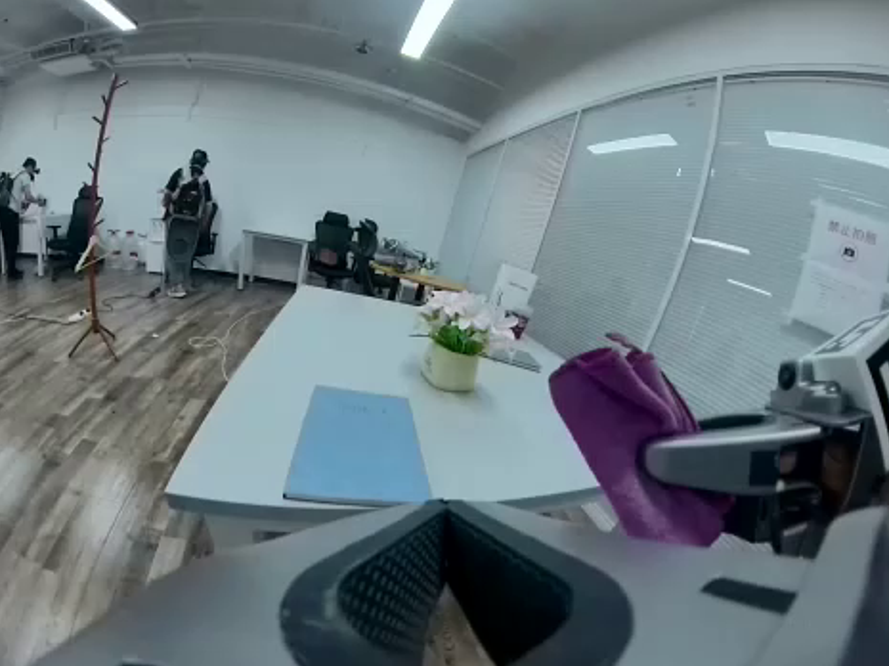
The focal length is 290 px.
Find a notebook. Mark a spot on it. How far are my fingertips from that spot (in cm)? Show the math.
Where the fingertips would meet: at (461, 487), depth: about 11.0 cm
Notebook: at (360, 444), depth: about 33.4 cm
Ahead = object depth - fingertip depth = 33.4 - 11.0 = 22.4 cm
Right of the fingertips: about -10.7 cm
Down from the fingertips: about 5.6 cm
Total distance = sqrt(ahead^2 + right^2 + down^2) = sqrt(22.4^2 + (-10.7)^2 + 5.6^2) = 25.4 cm
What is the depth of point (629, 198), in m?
1.333
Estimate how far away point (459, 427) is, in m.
0.446
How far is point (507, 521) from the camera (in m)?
0.091
